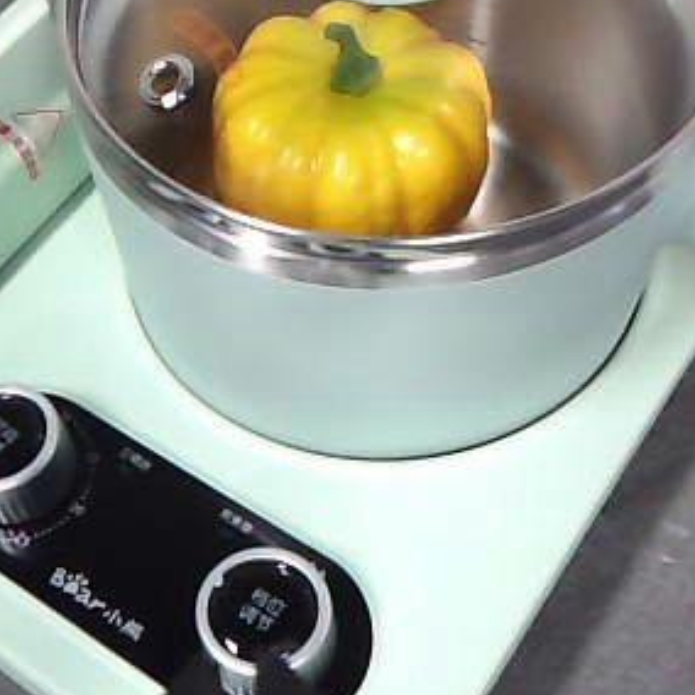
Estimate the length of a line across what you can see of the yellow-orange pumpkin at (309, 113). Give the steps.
True size: about 7.5 cm
Endpoints: (211, 104), (486, 131)
Size in pixels = sqrt((486 - 211)^2 + (131 - 104)^2) = 276 px
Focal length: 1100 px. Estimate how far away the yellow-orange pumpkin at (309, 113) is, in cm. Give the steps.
Depth = focal length * true size / size in pixels = 1100 * 7.5 / 276 = 29.9 cm
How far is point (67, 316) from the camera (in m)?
0.330
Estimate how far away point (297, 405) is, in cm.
28.4
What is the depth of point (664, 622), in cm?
32.8
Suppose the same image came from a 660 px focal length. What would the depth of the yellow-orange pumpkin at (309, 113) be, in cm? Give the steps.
Depth = focal length * true size / size in pixels = 660 * 7.5 / 276 = 17.9 cm
